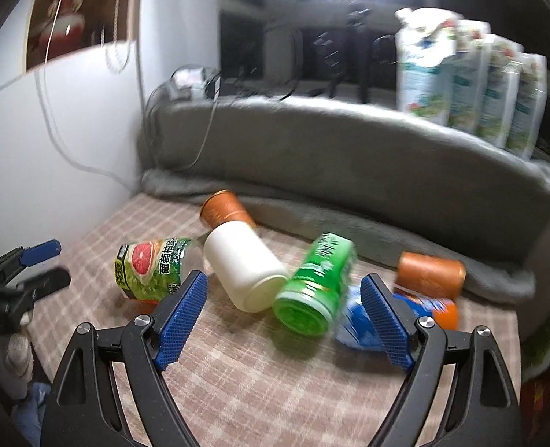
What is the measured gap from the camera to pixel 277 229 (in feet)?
1.222

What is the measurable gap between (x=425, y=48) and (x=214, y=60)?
627 mm

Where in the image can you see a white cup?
[243, 273]

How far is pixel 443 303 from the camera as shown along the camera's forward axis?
0.174m

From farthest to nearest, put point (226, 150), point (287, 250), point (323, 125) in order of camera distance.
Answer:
point (226, 150), point (287, 250), point (323, 125)

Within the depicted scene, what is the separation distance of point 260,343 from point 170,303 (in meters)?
0.169

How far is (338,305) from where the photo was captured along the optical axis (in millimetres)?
207

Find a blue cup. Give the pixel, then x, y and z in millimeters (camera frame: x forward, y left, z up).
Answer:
(355, 324), at (180, -71, -92)

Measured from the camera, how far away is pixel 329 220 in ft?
1.054

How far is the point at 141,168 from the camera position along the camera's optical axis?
522 millimetres

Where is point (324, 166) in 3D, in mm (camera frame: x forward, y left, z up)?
(318, -72, 83)

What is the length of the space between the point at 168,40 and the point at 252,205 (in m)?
0.527

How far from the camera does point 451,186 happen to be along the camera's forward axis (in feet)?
0.754

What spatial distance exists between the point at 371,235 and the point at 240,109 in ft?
0.915

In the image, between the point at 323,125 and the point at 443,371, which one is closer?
the point at 443,371

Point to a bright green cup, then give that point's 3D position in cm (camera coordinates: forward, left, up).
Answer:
[313,290], at (20.4, -3.6, -6.3)

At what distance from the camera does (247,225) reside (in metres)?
0.283

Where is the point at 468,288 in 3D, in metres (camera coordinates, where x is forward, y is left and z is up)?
(0.226, -0.277, -0.098)

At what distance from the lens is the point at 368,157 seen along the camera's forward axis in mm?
277
